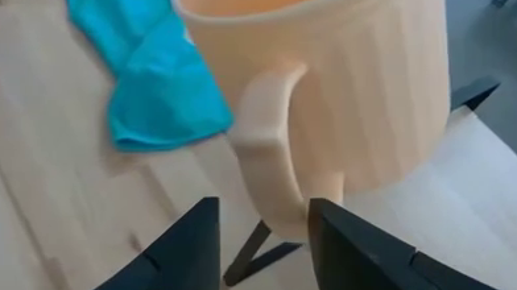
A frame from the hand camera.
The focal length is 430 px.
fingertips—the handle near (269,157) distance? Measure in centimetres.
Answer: roughly 1.5 cm
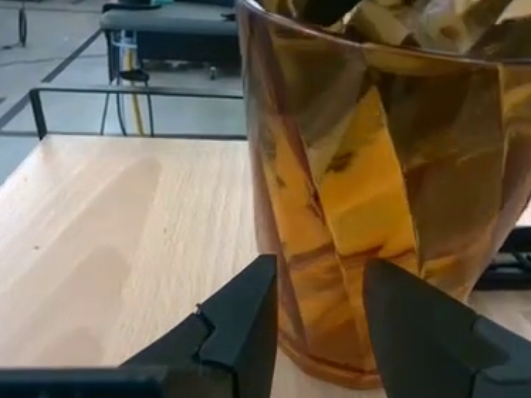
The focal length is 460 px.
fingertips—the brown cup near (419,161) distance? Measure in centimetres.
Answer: roughly 3.5 cm
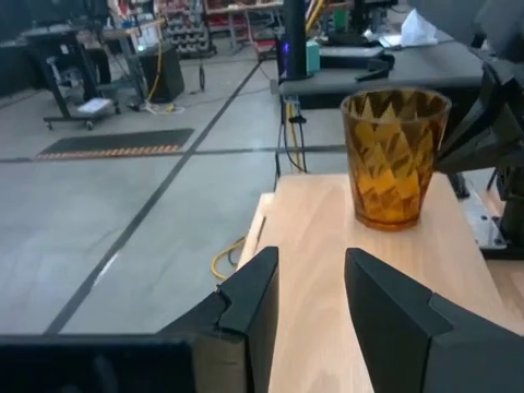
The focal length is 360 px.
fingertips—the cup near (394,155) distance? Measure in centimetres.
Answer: roughly 20.2 cm
